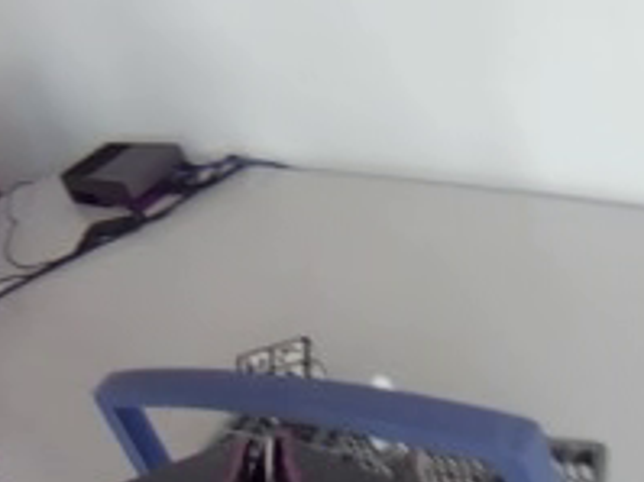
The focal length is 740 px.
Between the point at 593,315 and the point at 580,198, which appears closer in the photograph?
the point at 593,315

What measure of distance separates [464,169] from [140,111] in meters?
0.649

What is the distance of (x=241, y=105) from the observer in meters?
1.023

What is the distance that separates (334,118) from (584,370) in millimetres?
498

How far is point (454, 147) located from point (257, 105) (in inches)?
12.55

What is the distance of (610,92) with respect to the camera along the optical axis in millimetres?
625

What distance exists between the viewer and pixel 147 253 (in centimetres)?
95.5

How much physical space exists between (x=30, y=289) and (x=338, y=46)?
1.810ft

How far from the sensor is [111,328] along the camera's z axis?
81.9cm

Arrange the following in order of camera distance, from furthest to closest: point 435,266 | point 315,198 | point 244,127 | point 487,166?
point 244,127 → point 315,198 → point 487,166 → point 435,266

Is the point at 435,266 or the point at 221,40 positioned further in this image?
the point at 221,40

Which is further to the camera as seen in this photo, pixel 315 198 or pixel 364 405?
pixel 315 198

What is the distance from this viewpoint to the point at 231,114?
1.052 meters

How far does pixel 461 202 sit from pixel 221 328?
28.7 centimetres

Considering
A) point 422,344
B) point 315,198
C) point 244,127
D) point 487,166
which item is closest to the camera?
point 422,344

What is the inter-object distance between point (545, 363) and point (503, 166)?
291 mm

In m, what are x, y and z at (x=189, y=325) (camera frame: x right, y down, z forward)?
(-0.139, 0.089, 0.765)

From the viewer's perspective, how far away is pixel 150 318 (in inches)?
31.66

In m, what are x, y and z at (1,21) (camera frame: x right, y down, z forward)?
(-0.677, -0.477, 1.420)

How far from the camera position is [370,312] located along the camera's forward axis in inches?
26.47

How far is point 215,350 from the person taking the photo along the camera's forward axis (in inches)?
27.90

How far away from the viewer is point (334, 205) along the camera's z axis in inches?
34.47

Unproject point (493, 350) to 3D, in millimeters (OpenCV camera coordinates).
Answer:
(137, 86, 569)
